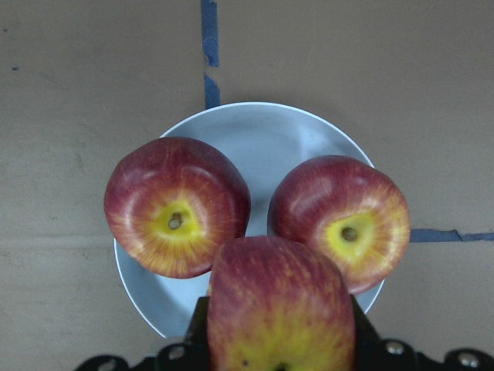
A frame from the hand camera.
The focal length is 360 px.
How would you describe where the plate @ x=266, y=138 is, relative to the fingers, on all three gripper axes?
0.001 meters to the left, then 0.082 meters up, then 0.080 meters forward
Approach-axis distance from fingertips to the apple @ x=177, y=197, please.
0.019 meters
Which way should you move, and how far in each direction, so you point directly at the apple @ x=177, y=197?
0.047 meters to the left, then 0.052 meters up
